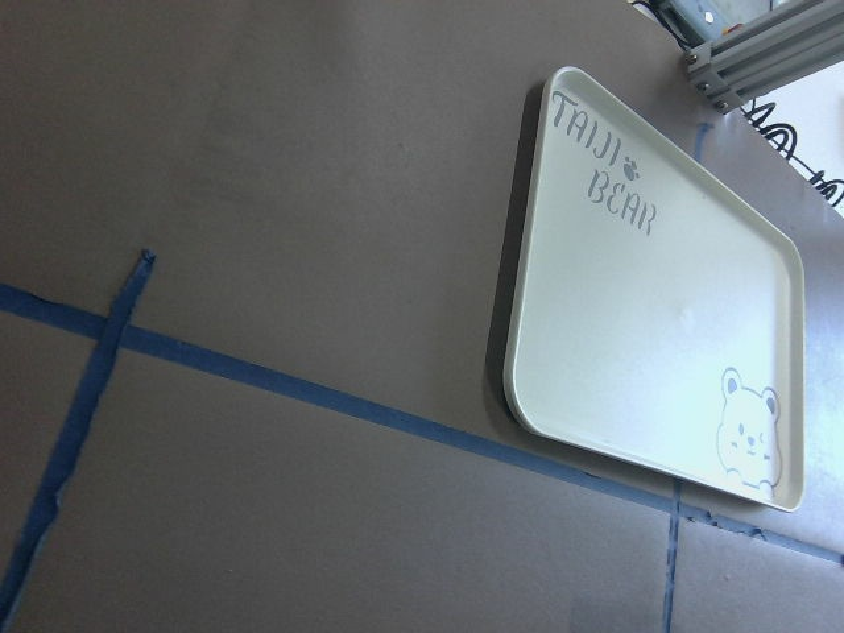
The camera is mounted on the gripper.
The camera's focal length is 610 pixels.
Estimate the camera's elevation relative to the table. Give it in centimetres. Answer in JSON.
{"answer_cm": 27.2}

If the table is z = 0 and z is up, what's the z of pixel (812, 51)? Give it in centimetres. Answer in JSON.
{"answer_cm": 9.1}

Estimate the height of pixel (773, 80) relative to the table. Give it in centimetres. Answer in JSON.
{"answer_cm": 5.2}

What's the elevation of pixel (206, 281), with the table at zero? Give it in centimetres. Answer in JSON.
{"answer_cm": 0.0}

